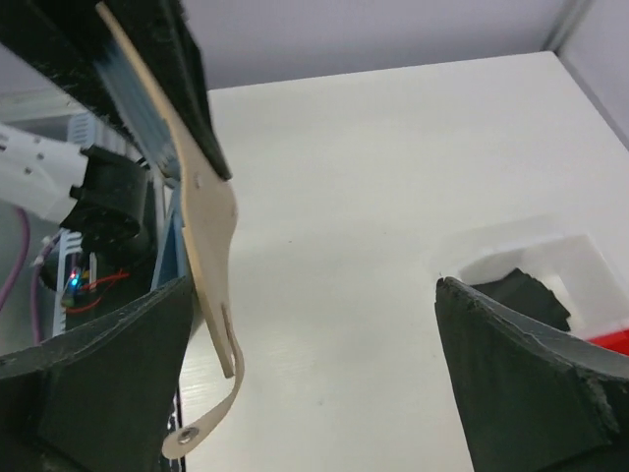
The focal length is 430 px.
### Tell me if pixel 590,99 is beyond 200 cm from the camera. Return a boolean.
False

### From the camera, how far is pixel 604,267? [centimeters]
46.5 cm

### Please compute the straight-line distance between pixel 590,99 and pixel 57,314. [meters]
0.860 m

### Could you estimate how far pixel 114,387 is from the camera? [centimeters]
9.2 cm

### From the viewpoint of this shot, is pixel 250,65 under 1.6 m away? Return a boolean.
True

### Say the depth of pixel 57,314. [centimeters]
48.1 cm

